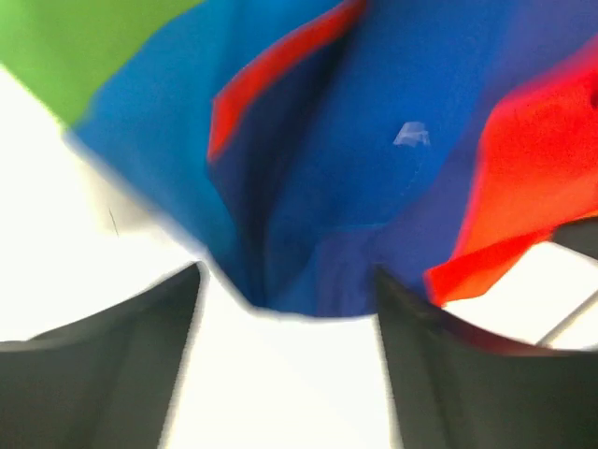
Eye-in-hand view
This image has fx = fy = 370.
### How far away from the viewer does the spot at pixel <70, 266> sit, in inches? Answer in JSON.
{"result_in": 6.5}

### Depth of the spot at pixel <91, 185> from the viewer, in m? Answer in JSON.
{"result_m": 0.159}

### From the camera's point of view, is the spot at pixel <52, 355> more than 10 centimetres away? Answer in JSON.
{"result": false}

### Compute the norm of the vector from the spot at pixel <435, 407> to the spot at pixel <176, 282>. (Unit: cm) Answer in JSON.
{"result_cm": 9.3}

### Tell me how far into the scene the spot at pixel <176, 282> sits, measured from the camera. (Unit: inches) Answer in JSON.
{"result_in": 5.3}

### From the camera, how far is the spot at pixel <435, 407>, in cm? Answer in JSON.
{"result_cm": 9.3}

